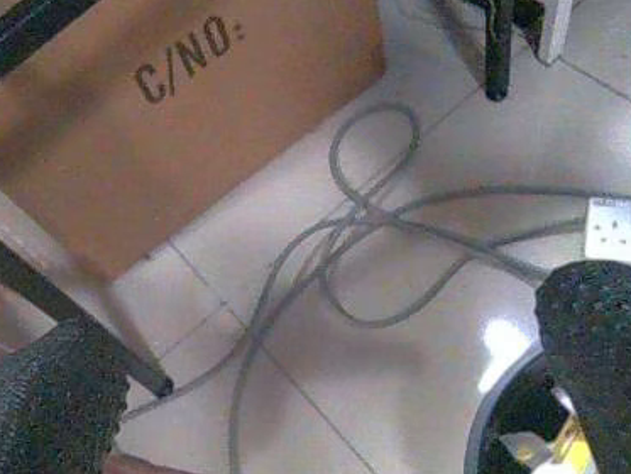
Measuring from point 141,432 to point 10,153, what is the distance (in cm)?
34.8

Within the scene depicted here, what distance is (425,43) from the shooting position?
38.10 inches

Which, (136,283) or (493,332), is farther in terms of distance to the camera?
(136,283)

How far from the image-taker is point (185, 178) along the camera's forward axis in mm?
835

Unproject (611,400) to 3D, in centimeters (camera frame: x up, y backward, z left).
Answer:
(-1.9, -8.0, -3.4)

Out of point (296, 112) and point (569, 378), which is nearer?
point (569, 378)

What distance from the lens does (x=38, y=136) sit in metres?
0.655

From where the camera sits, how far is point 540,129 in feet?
2.856

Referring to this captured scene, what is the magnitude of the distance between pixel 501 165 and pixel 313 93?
247mm

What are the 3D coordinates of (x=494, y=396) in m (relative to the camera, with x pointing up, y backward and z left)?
(-0.114, -0.489, -0.127)

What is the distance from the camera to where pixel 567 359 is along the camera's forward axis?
91mm

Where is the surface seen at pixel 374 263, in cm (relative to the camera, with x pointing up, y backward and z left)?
(-3.2, -82.9, -6.9)

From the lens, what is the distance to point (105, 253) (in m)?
0.831

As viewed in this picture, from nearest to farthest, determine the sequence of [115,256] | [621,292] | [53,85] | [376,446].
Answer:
[621,292]
[53,85]
[376,446]
[115,256]

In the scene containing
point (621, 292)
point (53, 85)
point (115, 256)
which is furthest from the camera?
point (115, 256)

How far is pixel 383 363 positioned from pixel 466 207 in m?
0.216

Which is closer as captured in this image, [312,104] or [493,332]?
[493,332]

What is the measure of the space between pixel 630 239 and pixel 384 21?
1.515 feet

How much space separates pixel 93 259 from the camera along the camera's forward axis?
2.707ft

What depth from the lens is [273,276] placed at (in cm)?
84.5

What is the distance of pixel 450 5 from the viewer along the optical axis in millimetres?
989

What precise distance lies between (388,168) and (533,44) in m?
0.254

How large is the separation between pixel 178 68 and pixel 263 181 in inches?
9.23
